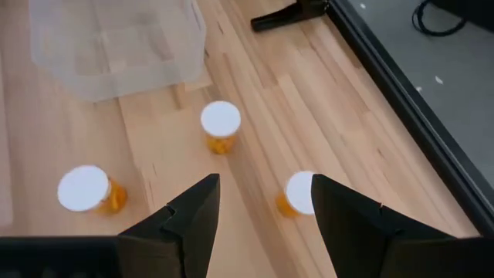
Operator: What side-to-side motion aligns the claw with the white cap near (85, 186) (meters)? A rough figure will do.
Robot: Something like 0.16 m left.
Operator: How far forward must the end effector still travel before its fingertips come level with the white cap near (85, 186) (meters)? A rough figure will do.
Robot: About 0.11 m, forward only.
